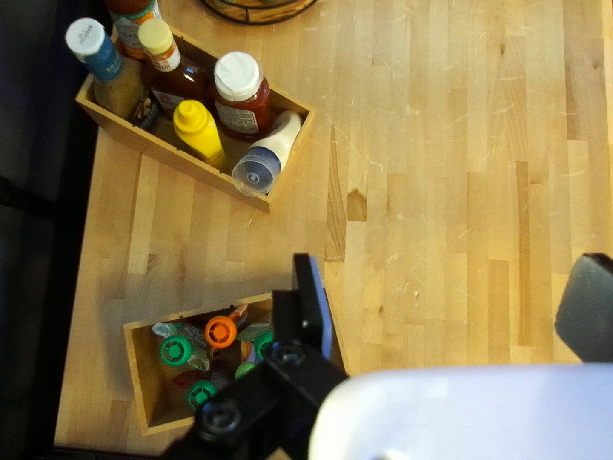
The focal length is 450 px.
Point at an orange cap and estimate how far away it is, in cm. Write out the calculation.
Location: (221, 329)
Edges: (221, 316), (221, 348)
Apparent size = 348 - 316 = 32 px
Actual size ~ 3.2 cm
Distance = focal length * actual size / apparent size = 450 * 3.2 / 32 = 45.0 cm
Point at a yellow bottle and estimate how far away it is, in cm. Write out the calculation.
Location: (196, 128)
Edges: (190, 146), (215, 125)
Apparent size = sqrt((215 - 190)**2 + (146 - 125)**2) = 33 px
Actual size ~ 3.9 cm
Distance = focal length * actual size / apparent size = 450 * 3.9 / 33 = 53.2 cm
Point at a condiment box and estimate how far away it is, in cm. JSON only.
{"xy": [159, 144], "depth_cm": 57.2}
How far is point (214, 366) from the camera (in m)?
0.549
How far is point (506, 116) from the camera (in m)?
0.654
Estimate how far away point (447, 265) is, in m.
0.624
